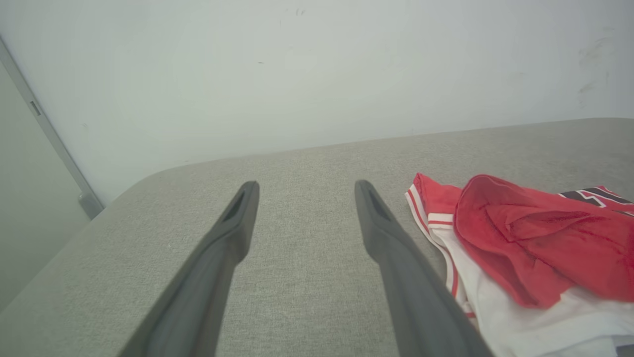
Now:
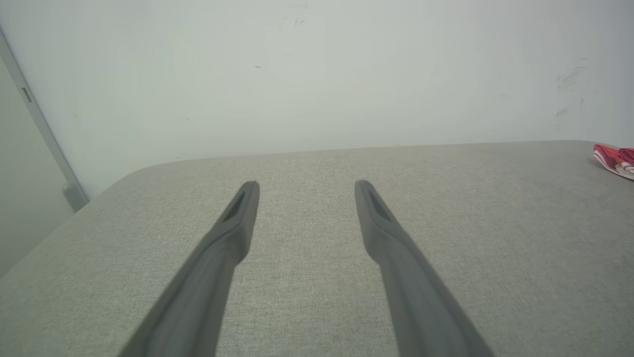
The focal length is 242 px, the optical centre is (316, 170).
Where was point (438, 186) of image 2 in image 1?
[458, 176]
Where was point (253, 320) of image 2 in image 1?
[269, 332]
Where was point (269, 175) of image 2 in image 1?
[279, 175]
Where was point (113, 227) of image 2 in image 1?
[123, 237]
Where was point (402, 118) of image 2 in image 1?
[414, 106]
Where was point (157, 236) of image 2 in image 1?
[167, 244]
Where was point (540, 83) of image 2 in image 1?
[560, 59]
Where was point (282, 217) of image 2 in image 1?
[294, 218]
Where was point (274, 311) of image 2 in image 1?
[290, 321]
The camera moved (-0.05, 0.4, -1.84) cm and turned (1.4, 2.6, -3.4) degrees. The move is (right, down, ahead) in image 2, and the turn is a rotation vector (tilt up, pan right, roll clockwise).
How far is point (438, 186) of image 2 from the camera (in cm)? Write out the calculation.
Same point in image 1: (458, 176)
Lens distortion: small
Corrected for the turn = (458, 176) rotated by (-1.4, -2.6, 3.4) degrees = (443, 190)
Parallax in x = 443 - 438 = 5 px, too small to triangulate
Depth by eye ~ 36.0 cm
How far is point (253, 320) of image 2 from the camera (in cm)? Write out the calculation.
Same point in image 1: (269, 332)
Lens distortion: small
Corrected for the turn = (269, 332) rotated by (-1.4, -2.6, 3.4) degrees = (247, 339)
Parallax in y = 339 - 320 = 19 px
Pixels from centre = 339 - 170 = 169 px
Depth = (focal length * move down - pixels from centre * move ahead) / parallax = (242 * 0.4 - 169 * (-1.84)) / 19 = (96.8 - (-310.96)) / 19 = 407.76 / 19 = 21.5 cm
